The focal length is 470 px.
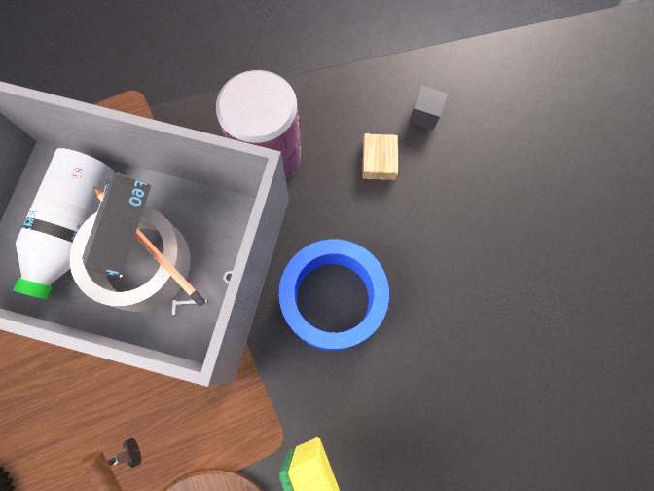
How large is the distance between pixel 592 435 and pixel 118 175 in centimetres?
50.4

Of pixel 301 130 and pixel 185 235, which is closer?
pixel 185 235

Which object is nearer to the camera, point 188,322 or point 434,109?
point 188,322

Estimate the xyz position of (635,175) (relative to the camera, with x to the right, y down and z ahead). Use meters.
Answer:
(0.351, -0.079, 0.537)

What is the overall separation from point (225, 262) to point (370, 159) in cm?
19.2

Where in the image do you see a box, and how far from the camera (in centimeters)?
(115, 225), 38.8 centimeters

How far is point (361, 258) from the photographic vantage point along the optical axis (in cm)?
45.8

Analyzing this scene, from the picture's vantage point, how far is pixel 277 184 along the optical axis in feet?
1.415

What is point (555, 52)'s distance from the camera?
1.888 ft

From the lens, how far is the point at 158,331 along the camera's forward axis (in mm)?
481

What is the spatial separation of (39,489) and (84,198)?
0.918 feet

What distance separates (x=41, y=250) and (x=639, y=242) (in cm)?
61.6

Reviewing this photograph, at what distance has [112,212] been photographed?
38.6 cm

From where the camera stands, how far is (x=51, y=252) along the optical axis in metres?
0.447

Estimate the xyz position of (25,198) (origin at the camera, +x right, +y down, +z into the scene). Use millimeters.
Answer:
(-328, -51, 513)

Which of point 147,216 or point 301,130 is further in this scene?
point 301,130

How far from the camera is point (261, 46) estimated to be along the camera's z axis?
1.650 meters

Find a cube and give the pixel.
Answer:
[427,107]

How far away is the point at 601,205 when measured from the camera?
1.732ft

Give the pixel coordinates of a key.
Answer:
[129, 454]
